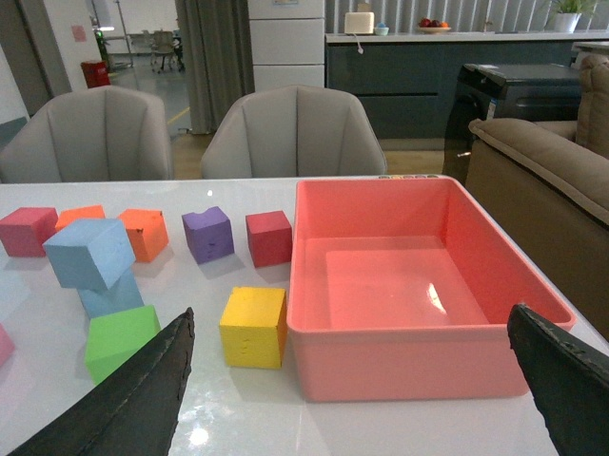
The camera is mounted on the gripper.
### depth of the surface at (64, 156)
104 cm

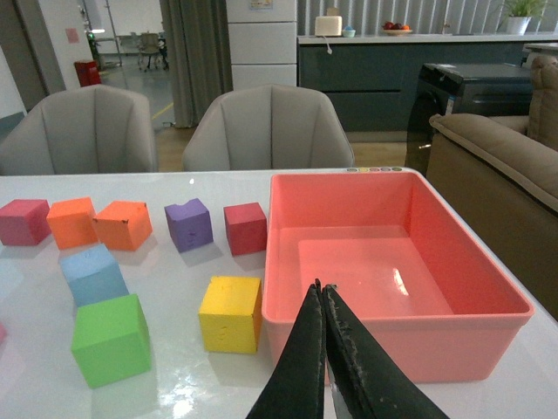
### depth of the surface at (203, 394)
36 cm

